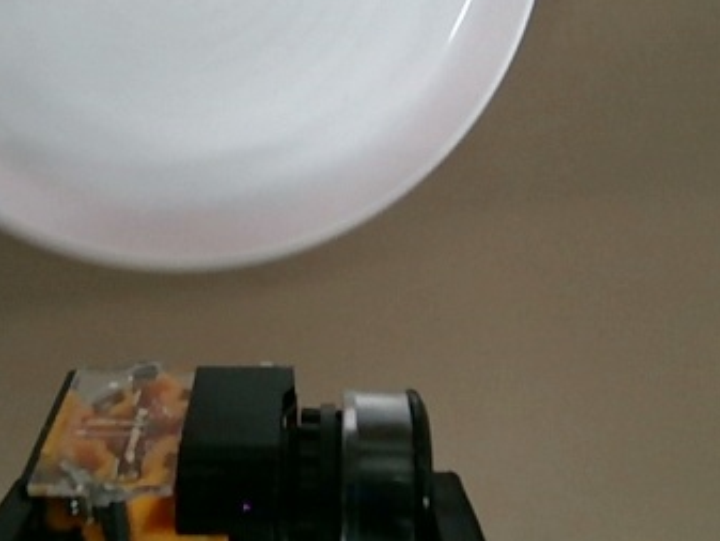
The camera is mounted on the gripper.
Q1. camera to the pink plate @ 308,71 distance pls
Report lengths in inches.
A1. 9.1 in

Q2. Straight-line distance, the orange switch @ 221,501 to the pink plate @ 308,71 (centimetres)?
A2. 13.6 cm

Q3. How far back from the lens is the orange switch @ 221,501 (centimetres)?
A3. 13.5 cm

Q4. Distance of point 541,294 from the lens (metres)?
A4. 0.297 m

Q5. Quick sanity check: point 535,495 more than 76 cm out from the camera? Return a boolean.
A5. false

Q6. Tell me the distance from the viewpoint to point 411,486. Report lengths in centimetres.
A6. 14.2 cm

